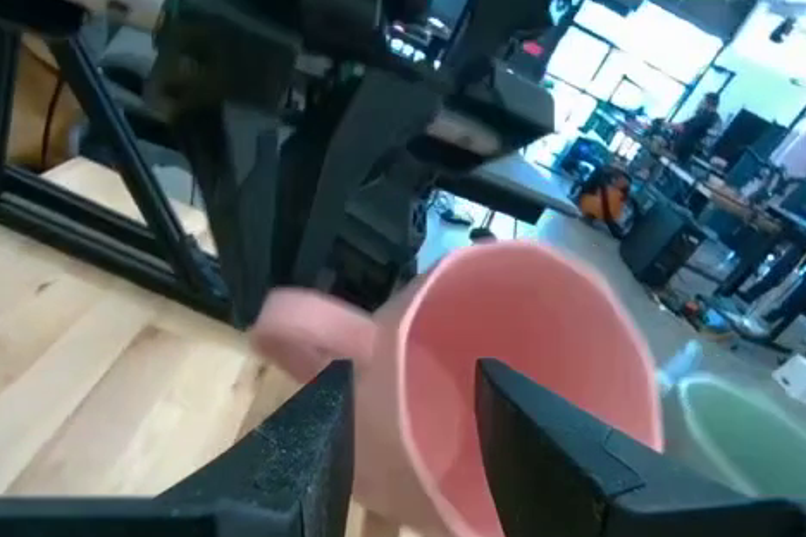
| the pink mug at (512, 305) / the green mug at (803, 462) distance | 0.140m |
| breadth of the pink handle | 0.031m |
